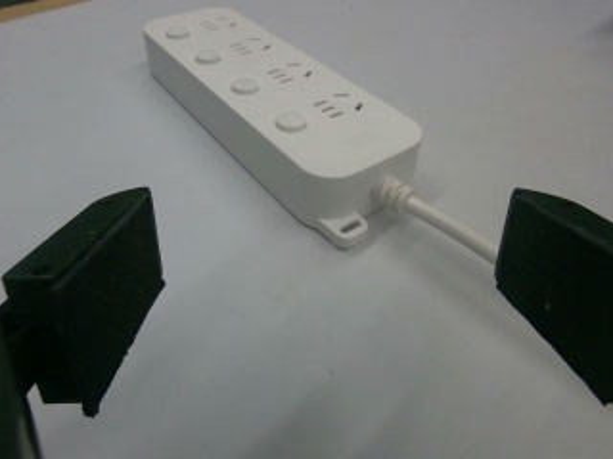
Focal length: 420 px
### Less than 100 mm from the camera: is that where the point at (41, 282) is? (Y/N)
Y

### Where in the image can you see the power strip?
(276, 106)

